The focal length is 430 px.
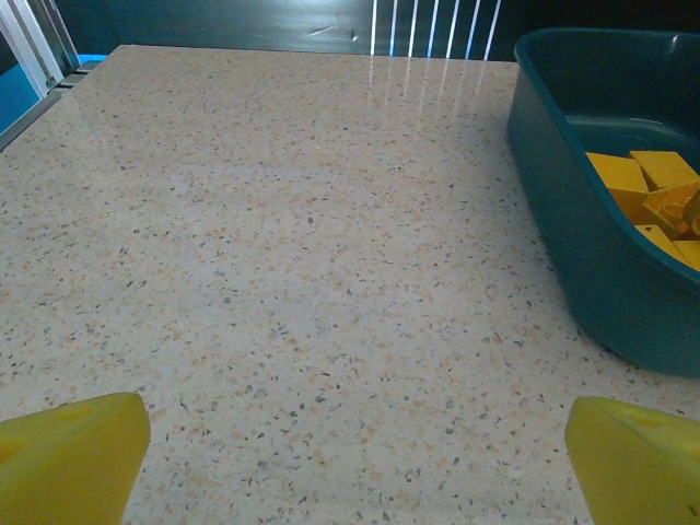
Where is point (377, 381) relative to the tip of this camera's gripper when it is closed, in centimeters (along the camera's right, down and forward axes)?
(1.1, 1.7, 8.8)

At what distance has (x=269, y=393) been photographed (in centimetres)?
17.6

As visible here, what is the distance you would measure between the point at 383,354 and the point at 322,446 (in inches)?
1.88

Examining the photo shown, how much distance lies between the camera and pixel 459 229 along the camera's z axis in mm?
247

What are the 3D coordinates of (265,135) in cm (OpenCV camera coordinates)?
(-6.2, -9.3, 31.1)

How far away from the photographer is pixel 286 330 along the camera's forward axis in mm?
198

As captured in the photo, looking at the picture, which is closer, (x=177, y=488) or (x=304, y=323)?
(x=177, y=488)

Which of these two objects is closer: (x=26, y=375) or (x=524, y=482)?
(x=524, y=482)

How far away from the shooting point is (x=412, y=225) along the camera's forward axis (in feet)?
0.814

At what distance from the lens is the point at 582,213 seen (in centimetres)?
18.4

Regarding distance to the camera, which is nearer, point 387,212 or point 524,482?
point 524,482

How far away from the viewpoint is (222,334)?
19.5 centimetres

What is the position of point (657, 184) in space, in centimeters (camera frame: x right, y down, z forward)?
(18.3, -4.6, 25.1)

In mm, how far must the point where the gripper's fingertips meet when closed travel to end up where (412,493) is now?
80

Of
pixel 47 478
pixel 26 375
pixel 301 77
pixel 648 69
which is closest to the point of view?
pixel 47 478

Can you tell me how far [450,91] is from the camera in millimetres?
364

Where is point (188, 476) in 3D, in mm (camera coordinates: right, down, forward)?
(-59, 78, 154)

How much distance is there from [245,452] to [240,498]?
0.016 m

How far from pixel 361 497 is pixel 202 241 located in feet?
0.505

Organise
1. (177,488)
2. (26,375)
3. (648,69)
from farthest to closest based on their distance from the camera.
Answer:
(648,69)
(26,375)
(177,488)

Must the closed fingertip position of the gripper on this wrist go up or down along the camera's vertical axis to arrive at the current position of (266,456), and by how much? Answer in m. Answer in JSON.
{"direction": "down", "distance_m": 0.039}

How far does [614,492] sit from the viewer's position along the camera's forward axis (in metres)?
0.078

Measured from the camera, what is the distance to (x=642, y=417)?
0.258ft

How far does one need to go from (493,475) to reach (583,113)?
0.898 feet

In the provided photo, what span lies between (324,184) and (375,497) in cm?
18.3

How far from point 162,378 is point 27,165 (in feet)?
0.664

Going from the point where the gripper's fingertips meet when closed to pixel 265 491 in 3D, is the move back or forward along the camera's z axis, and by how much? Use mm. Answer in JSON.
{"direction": "forward", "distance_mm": 58}
